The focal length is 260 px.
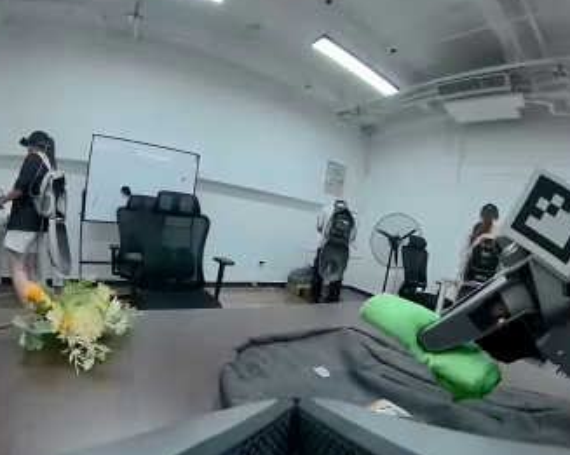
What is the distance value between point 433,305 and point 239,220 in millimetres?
2660

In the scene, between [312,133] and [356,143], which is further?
[356,143]

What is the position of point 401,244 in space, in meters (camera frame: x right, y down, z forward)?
(1.603, 0.208, 3.432)

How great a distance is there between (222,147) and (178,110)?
69.5 centimetres

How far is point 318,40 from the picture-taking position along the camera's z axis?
2273 mm

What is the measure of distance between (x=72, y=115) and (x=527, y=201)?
3.558 metres

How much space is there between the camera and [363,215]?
4.641 m

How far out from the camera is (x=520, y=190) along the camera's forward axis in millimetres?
2596

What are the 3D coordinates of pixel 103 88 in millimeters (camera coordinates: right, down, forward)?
(-1998, -1628, 2530)

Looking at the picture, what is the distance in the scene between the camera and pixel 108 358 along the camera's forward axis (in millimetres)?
325

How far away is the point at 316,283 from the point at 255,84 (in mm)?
2813

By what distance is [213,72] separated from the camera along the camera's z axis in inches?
126.05

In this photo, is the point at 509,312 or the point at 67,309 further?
the point at 67,309

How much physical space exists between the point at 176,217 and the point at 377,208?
11.469 ft

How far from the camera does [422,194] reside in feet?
12.303

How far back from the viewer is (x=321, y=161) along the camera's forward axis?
4.232 m

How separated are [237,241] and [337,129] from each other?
8.189 ft

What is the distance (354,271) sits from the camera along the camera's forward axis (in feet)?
14.891

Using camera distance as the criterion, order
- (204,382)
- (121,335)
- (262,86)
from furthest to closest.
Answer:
(262,86)
(121,335)
(204,382)

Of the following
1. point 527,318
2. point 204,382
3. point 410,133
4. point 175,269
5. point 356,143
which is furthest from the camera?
point 356,143

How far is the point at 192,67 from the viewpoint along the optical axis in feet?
10.019

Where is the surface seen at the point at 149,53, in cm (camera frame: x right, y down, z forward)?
(-159.4, -212.8, 275.2)

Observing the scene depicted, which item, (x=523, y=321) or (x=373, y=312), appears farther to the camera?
(x=373, y=312)
